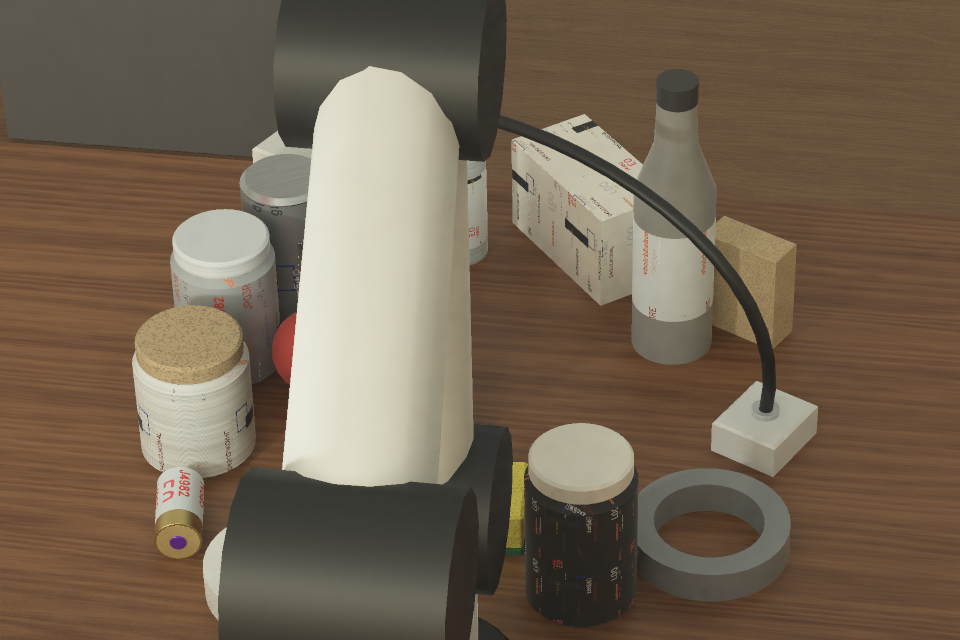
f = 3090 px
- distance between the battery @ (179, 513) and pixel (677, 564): 0.34 m
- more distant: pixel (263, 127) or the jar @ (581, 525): pixel (263, 127)
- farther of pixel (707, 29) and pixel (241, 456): pixel (707, 29)
